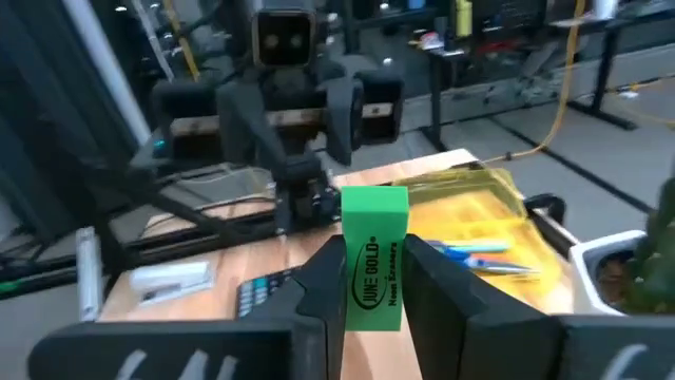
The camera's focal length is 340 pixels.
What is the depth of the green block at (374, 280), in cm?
10.8
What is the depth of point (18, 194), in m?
2.274
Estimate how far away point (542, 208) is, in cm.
57.4
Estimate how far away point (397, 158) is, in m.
2.737
